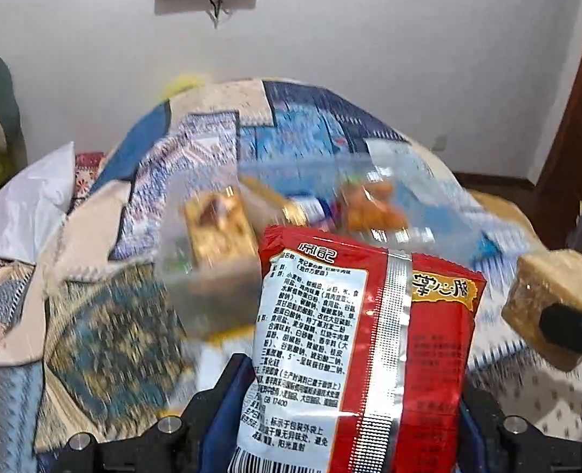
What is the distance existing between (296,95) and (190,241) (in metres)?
0.512

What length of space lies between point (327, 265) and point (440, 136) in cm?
181.1

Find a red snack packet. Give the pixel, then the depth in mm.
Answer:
[360,357], 92 mm

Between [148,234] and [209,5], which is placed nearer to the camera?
[148,234]

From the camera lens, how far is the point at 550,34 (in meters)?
1.226

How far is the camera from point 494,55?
1.335m

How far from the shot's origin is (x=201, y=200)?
251 millimetres

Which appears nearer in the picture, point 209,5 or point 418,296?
point 418,296

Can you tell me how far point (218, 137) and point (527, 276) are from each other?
0.511 meters

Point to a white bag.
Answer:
(20, 211)

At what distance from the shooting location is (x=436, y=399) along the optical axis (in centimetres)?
8.0

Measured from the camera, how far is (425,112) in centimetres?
154.2

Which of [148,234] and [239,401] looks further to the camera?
[148,234]

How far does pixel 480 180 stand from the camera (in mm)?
1841

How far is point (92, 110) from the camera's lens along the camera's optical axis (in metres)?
1.243

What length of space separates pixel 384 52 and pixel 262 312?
5.106 ft

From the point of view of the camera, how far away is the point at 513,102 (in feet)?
5.000

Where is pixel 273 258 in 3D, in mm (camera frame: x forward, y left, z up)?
(125, 6, -8)

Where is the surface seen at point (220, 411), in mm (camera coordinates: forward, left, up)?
(78, 20, -45)
